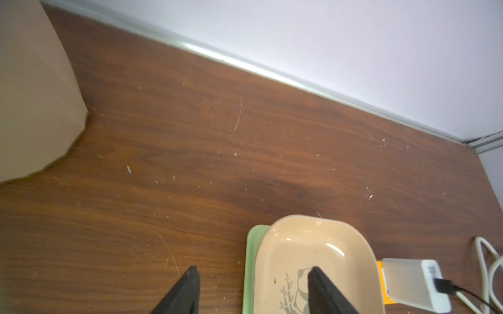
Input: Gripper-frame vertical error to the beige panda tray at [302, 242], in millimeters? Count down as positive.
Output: 82
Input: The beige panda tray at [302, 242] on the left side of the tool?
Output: No.
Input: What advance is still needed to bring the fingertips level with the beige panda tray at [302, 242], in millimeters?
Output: 92
